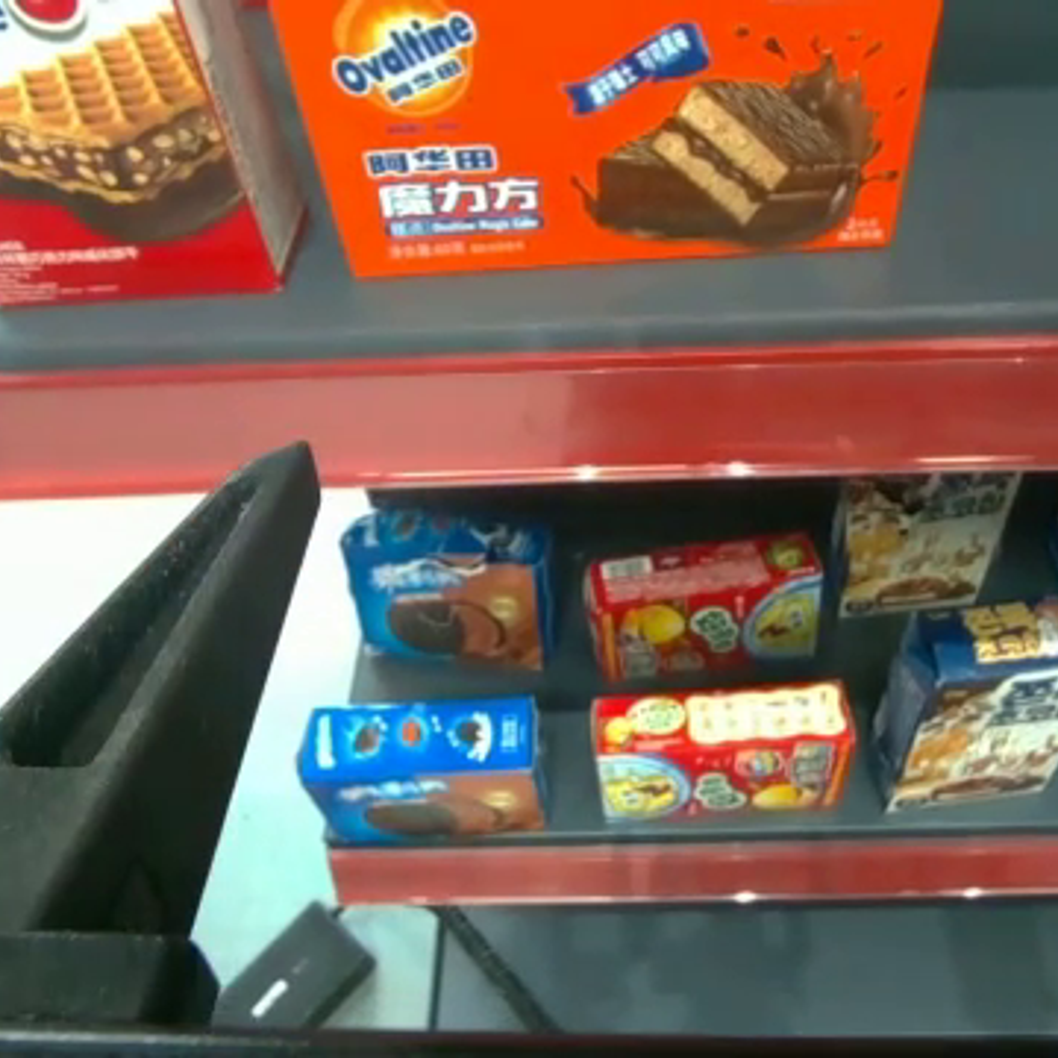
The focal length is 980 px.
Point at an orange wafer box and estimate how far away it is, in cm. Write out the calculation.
Pixel: (612, 133)
Endpoints: (312, 138), (915, 138)
Apparent size = 915 - 312 = 603 px
True size ≈ 16.4 cm
Depth = focal length · true size / apparent size = 980 · 16.4 / 603 = 26.7 cm
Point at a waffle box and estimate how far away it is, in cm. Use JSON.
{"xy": [60, 133], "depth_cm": 25.3}
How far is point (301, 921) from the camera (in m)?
1.01
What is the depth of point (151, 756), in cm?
8.5
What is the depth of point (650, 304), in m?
0.28
